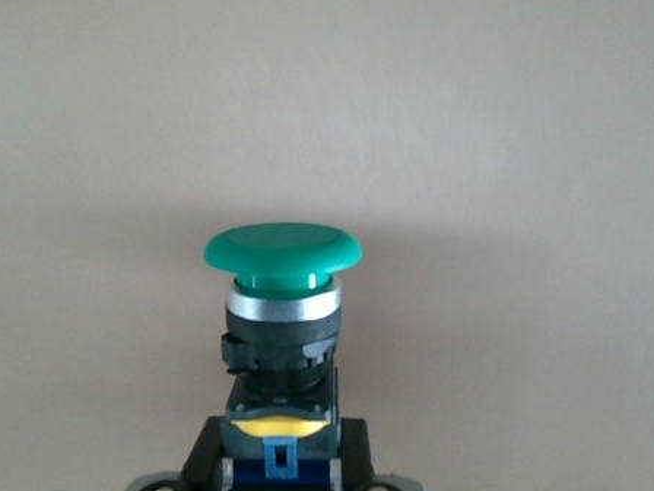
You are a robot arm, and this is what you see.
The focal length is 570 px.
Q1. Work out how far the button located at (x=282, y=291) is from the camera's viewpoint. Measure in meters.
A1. 0.142 meters.

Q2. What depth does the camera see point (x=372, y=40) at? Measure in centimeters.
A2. 31.3 centimeters.

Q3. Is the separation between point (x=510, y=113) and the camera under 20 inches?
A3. Yep.

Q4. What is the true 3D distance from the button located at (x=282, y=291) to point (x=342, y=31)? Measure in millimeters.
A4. 216 millimeters.

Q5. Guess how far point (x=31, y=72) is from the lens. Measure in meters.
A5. 0.321 meters.

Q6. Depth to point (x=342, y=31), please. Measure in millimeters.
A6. 313 millimeters.

